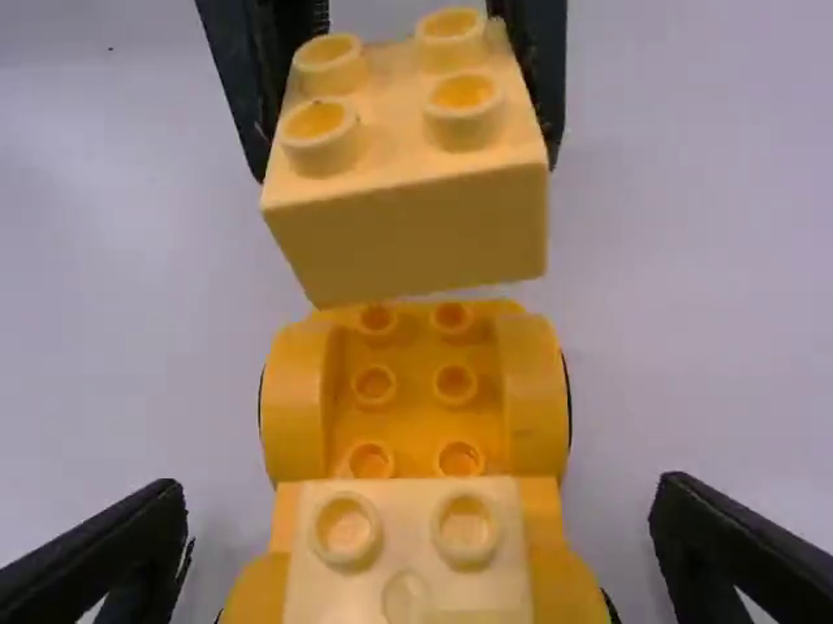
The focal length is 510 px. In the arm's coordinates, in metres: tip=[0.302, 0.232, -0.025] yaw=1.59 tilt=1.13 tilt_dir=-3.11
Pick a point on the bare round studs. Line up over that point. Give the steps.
Bare round studs: at (454, 385)
Where the gripper would land: (421, 504)
Gap right in the image ≈ 0.006 m
Gap up in the image ≈ 0.020 m
Image right, in the arm's axes = (cos(yaw), sin(yaw)) = (cos(1.59), sin(1.59)) = (-0.019, 1.000)
Image up, in the arm's axes = (-sin(yaw), cos(yaw)) = (-1.000, -0.019)
Move = gap right * image right + gap up * image up = 0.006 * (-0.019, 1.000) + 0.020 * (-1.000, -0.019) = (-0.020, 0.006) m
Target = tip + move = (0.302, 0.232) + (-0.020, 0.006) = (0.282, 0.238) m
Distance to move = sqrt((-0.020)^2 + 0.006^2) = 0.021 m
Lined up before moving (within 0.02 m)? 0.021 >= 0.02, so no
